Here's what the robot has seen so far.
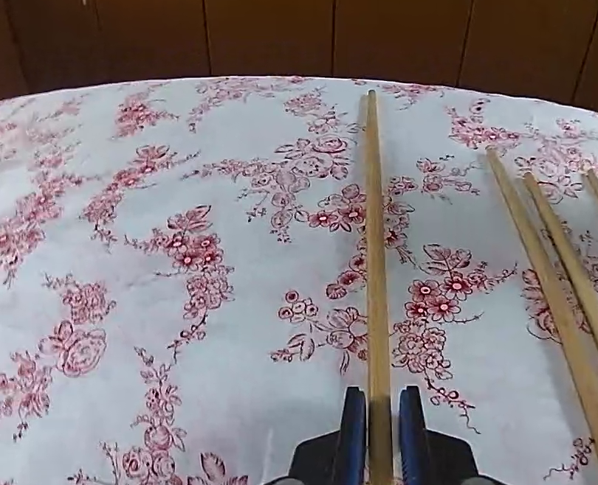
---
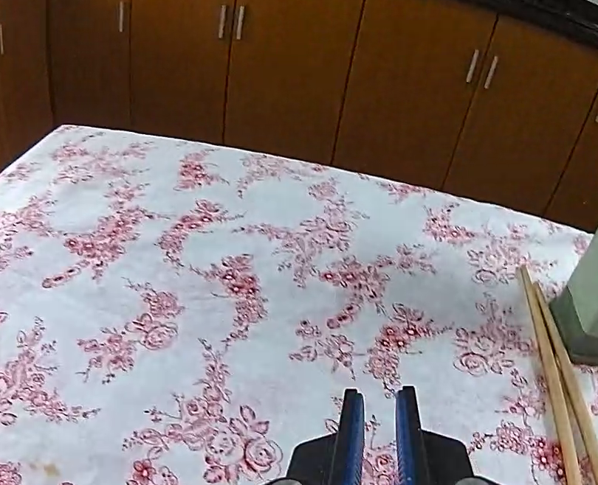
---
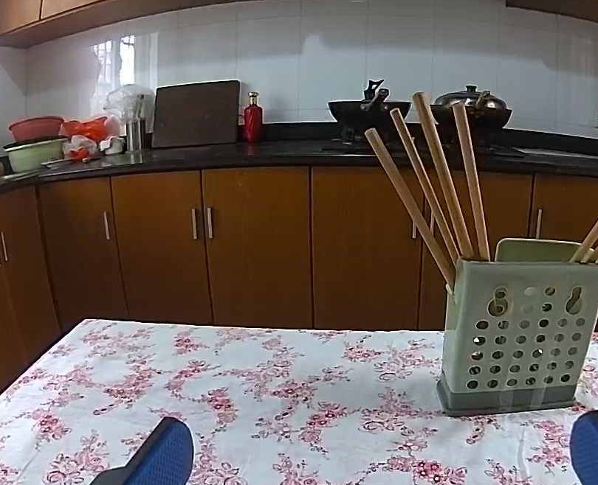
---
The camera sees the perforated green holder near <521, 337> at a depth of 0.335 m.
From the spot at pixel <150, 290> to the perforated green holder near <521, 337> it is 1.570 m.
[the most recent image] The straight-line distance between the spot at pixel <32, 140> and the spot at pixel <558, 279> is 2.266 m.
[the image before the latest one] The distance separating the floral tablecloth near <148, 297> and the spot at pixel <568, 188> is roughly 1.499 m.
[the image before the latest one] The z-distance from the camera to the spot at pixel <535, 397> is 0.214 m.
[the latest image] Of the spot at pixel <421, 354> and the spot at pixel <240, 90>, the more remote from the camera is the spot at pixel <240, 90>.
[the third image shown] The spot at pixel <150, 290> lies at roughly 1.703 m from the camera.
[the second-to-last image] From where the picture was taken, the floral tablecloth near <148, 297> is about 0.249 m away.
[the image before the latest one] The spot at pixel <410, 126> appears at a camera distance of 1.371 m.
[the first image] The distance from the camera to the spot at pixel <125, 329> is 0.153 m.
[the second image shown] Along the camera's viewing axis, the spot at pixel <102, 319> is 0.231 m out.
